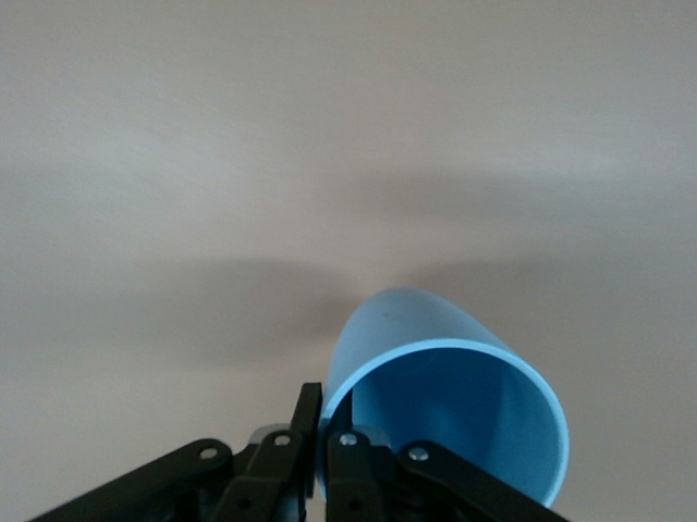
Tell me the distance from the viewpoint to the blue cup seen at (457, 420). Measure in cm.
Roughly 19 cm.
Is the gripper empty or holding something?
Holding something.
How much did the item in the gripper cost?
The photo can't show its price.
Depth reading at the point at (139, 348)? Measure in cm.
Roughly 29 cm from the viewpoint.
Checking: how far is the point at (365, 406) from the blue cup seen at (457, 420)? Measure in cm.
Looks like 4 cm.
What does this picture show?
A black robot gripper is holding a light blue cup by its rim above a plain, pale grey surface.
